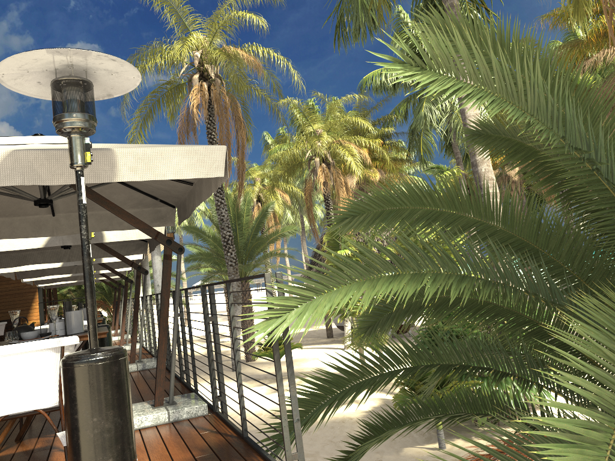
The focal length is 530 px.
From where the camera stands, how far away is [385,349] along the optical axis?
3263 mm

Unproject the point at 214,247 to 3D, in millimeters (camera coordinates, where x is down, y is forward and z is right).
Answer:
(1011, 19724, -3437)

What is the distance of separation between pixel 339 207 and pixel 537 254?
1.41 m

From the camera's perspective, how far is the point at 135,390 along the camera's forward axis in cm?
562

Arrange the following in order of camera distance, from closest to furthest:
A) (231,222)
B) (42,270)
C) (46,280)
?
(42,270) < (46,280) < (231,222)

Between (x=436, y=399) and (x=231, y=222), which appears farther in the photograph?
(x=231, y=222)

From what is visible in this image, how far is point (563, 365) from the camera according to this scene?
10.4 feet

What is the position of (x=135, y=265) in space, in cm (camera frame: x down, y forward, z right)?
(64, 752, -243)

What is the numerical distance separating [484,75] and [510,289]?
3.50 ft

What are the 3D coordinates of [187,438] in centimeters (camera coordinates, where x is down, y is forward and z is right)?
(144, 350, -79)

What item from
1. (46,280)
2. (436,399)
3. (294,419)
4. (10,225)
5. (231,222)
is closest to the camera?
(294,419)

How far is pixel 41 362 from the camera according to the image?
298 centimetres

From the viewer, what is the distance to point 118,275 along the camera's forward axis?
10.6 meters

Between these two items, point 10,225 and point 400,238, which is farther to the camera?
point 10,225

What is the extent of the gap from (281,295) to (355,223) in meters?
1.49

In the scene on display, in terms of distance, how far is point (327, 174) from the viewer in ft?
64.8

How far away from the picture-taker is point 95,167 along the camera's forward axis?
3.19 meters

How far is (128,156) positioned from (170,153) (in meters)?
0.25

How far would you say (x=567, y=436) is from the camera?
125cm

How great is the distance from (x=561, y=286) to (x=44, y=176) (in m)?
3.03

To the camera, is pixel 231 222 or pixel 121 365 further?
pixel 231 222

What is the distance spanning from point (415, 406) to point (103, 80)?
290cm

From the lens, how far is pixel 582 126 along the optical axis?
8.56ft
